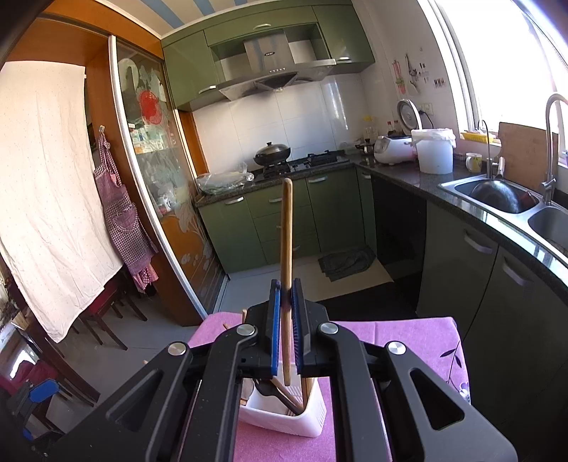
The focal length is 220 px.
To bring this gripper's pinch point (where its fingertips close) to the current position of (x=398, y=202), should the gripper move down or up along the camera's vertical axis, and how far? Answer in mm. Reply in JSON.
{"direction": "up", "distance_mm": 201}

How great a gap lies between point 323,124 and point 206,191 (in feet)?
4.130

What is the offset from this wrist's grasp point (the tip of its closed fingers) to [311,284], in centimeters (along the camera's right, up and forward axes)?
(23.1, -34.7, 152.8)

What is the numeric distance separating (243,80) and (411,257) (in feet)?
5.310

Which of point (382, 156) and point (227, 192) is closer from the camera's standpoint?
point (382, 156)

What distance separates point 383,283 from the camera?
1417 millimetres

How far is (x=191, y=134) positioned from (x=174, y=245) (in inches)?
44.78

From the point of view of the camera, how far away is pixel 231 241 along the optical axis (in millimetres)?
1782

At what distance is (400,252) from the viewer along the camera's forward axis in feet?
3.649

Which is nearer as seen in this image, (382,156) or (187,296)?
(382,156)

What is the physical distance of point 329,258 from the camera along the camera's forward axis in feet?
6.105

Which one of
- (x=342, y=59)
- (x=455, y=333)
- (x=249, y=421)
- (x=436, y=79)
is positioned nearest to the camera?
(x=249, y=421)

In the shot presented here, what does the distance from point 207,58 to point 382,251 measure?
2044 mm

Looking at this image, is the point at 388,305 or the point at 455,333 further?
the point at 388,305

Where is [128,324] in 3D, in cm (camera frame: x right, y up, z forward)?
(-150.5, -88.0, 162.8)

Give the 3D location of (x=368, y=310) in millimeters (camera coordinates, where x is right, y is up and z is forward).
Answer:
(547, -479, 1252)

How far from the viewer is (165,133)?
4.403 feet

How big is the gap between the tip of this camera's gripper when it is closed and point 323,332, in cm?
5.2

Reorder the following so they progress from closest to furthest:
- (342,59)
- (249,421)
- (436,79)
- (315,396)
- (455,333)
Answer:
(315,396) < (249,421) < (455,333) < (436,79) < (342,59)

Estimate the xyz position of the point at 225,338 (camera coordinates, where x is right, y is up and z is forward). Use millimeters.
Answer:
(-22, -41, 78)

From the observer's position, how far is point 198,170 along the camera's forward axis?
72.70 inches

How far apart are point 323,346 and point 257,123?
212.0cm

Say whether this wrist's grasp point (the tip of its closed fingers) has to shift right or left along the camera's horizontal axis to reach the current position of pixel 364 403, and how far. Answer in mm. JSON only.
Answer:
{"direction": "right", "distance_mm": 22}

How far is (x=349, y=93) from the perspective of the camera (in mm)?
1765

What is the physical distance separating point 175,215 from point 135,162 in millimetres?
493

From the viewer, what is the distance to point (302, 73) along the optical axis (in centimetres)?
141.5

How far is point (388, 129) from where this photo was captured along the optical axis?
58.95 inches
